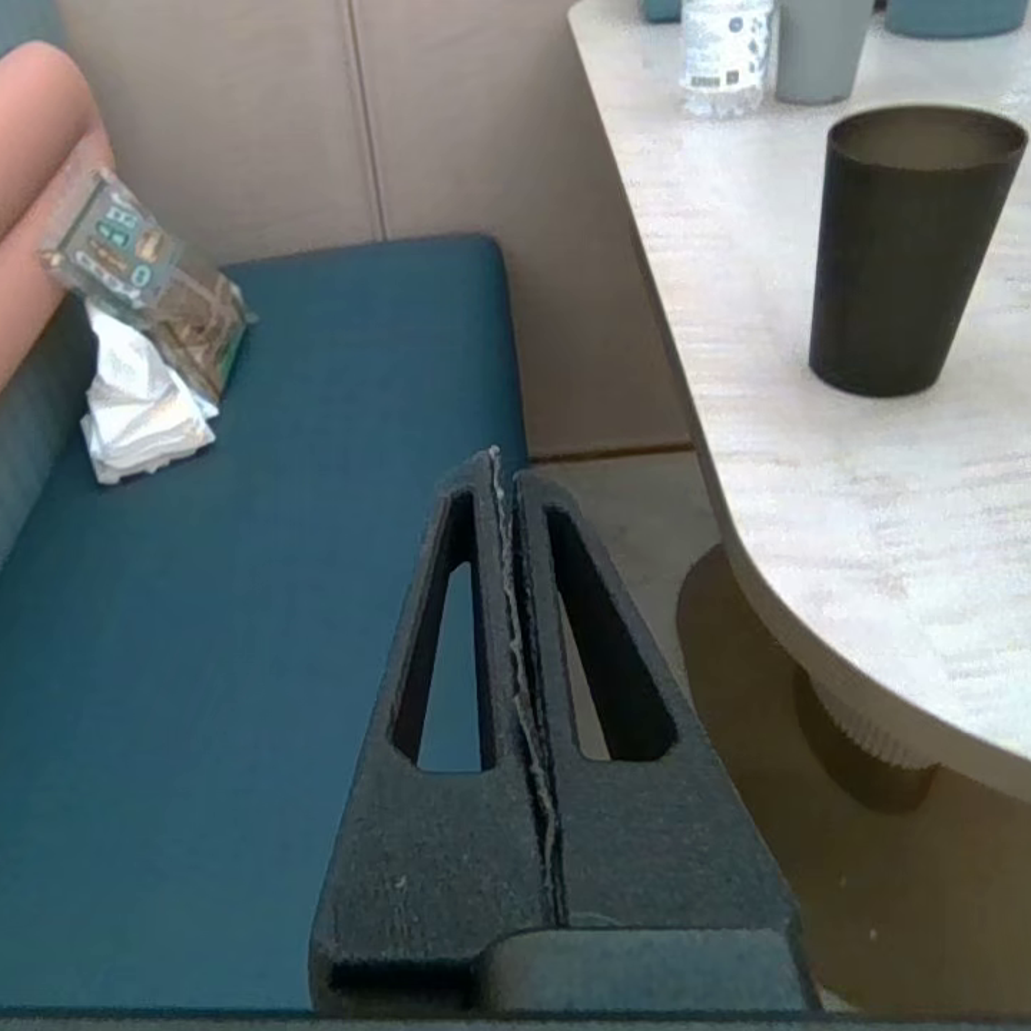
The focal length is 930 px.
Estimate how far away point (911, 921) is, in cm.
102.2
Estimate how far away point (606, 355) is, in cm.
172.5
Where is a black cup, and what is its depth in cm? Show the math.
Location: (910, 242)
Edges: (904, 396), (930, 105)
Size in the image = √((930 - 904)² + (396 - 105)²) = 292 px
Real size ≈ 13.3 cm
Depth = focal length × real size / size in the image = 930 × 13.3 / 292 = 42.4 cm
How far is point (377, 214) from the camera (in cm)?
155.6
